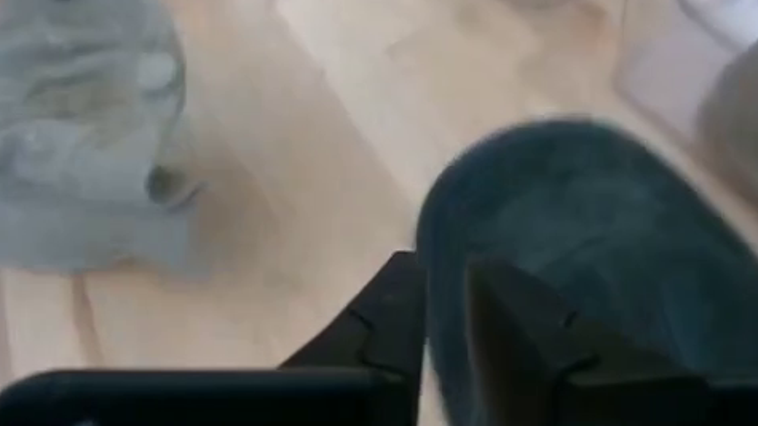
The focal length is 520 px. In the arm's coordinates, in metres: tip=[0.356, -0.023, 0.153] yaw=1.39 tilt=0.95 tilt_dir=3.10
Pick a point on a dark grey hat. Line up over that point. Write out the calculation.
Dark grey hat: pixel (581, 252)
Spot straight below the gripper: (485, 401)
Error right in the image ≈ 0.050 m
Error up in the image ≈ 0.051 m
Image right, in the arm's axes = (cos(yaw), sin(yaw)) = (cos(1.39), sin(1.39)) = (0.180, 0.984)
Image up, in the arm's axes = (-sin(yaw), cos(yaw)) = (-0.984, 0.180)
Move = error right × image right + error up × image up = 0.050 × (0.180, 0.984) + 0.051 × (-0.984, 0.180) = (-0.041, 0.058) m
Goal = tip + move = (0.356, -0.023) + (-0.041, 0.058) = (0.315, 0.035) m
Distance to move = √((-0.041)² + 0.058²) = 0.071 m
Lined up to begin with (within 0.02 m)? 0.071 ≥ 0.02, so no
